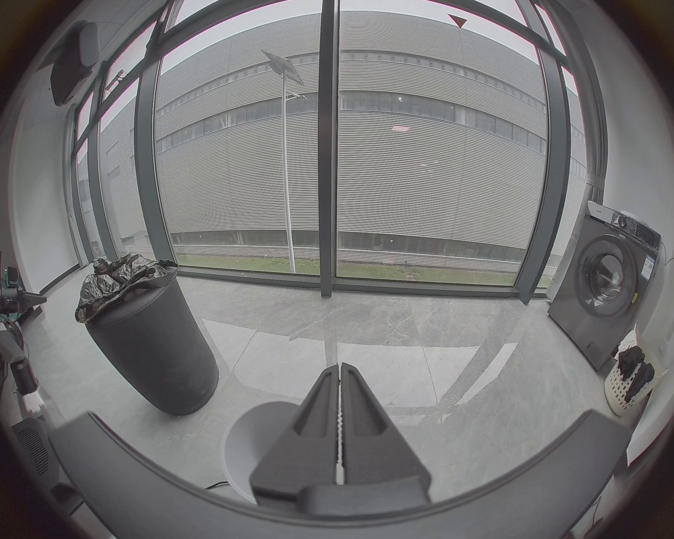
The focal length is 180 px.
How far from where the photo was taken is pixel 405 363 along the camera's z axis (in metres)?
0.288

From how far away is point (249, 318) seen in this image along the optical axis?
0.389 m

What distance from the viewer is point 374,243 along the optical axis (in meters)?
0.463

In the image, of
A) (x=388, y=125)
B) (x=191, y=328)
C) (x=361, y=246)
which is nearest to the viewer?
(x=191, y=328)

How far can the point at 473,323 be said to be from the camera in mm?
361

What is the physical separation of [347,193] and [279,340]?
0.361 metres

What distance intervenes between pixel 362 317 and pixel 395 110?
0.479 m

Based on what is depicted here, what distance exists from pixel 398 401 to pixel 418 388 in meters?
0.041

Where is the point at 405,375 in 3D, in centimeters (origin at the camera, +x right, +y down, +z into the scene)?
(11.7, 17.6, 26.6)

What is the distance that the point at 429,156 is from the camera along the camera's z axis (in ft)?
1.143

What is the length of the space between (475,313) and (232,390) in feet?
1.833

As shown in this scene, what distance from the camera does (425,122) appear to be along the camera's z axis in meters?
0.314

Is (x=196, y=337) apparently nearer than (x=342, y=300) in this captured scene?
Yes

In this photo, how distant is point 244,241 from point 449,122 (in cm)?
63.5

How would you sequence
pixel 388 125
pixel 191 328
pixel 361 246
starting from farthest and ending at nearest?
1. pixel 361 246
2. pixel 388 125
3. pixel 191 328

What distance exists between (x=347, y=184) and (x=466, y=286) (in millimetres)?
442

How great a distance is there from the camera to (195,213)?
0.488 m

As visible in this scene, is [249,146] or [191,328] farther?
[249,146]

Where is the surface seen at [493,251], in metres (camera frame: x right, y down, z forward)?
(0.457, -0.055, 0.419)

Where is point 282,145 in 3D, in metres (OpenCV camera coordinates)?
(-0.131, -0.305, 0.379)

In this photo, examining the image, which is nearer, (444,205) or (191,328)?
(191,328)

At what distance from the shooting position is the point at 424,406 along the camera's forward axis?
8.39 inches

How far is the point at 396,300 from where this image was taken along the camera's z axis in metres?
0.454
